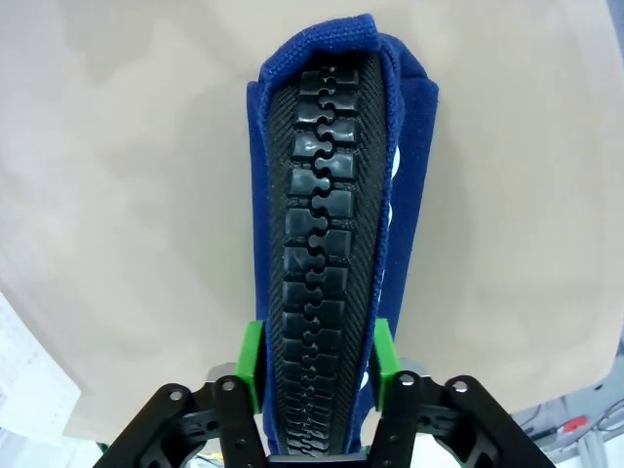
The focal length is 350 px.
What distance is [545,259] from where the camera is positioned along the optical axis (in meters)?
0.17

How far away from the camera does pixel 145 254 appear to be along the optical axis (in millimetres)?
201

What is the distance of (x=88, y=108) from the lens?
6.21 inches

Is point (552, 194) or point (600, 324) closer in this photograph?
point (552, 194)

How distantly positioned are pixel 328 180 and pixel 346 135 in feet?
0.03

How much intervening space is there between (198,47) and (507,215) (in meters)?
0.17

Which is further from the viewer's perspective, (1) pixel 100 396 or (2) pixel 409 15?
(1) pixel 100 396

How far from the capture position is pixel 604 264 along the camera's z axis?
163 mm

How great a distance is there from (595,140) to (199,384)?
1.031 feet

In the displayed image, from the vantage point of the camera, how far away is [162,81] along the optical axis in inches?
5.82

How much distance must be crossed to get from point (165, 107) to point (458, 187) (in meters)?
0.15

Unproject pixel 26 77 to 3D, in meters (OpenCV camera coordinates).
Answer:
(-0.176, -0.101, 0.149)

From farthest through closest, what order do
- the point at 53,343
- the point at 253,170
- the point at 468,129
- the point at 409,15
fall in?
1. the point at 53,343
2. the point at 253,170
3. the point at 468,129
4. the point at 409,15

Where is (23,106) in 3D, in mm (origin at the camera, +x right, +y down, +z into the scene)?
(-184, -85, 160)

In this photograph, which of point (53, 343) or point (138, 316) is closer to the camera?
point (138, 316)

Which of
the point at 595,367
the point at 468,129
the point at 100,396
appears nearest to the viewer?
the point at 468,129

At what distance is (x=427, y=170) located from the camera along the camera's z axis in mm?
155

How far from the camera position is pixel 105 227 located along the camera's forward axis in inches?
7.69

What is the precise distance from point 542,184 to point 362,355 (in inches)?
5.13

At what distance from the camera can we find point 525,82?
12.7cm

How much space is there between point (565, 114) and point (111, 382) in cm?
40.8

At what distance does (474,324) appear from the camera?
0.640 ft

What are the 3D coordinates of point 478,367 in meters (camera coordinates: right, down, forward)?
(0.114, 0.087, 0.214)
